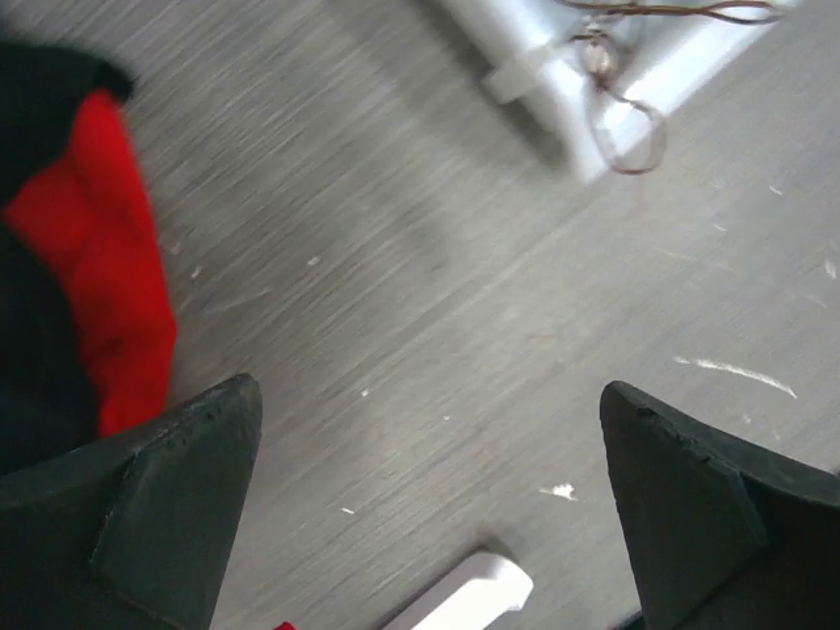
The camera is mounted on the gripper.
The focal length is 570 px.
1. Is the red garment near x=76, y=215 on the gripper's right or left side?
Left
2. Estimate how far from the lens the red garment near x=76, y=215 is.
About 0.249 m
